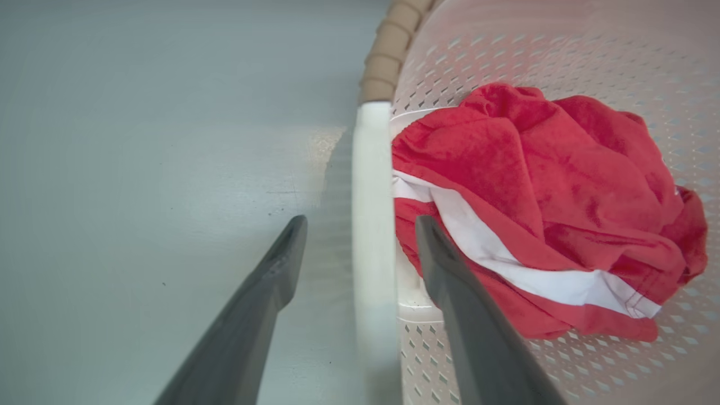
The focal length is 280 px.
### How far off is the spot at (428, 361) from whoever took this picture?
~182 mm

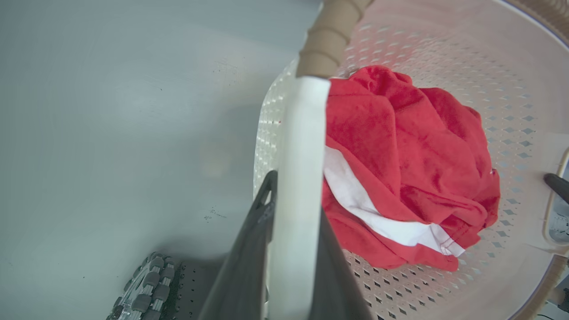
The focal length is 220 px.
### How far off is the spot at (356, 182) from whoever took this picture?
~160 mm

